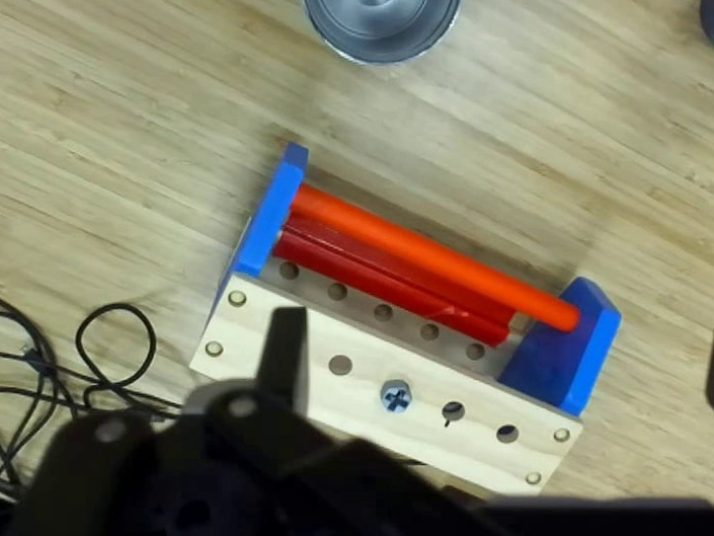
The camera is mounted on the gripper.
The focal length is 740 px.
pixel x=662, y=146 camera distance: 544 mm.
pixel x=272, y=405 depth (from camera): 117 mm.
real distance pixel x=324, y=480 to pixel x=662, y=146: 521 mm.
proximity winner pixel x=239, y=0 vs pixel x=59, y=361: Pixel x=239, y=0.
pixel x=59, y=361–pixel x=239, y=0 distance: 322 mm.
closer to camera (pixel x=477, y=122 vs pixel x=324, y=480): Pixel x=324, y=480.
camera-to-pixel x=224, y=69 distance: 521 mm.
